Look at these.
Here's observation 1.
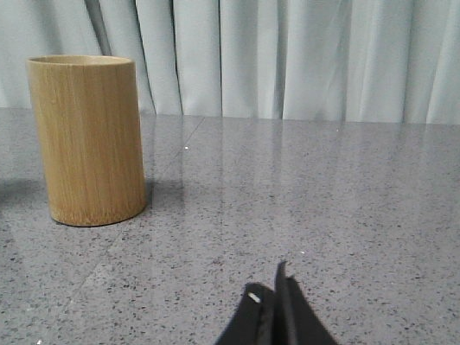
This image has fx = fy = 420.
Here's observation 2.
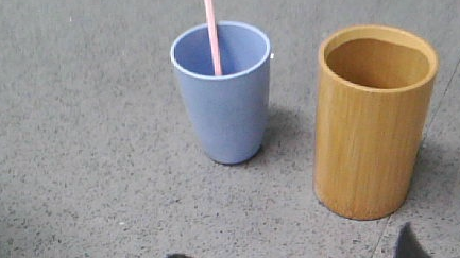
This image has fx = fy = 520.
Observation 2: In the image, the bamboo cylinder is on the right.
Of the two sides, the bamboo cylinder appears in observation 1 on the left.
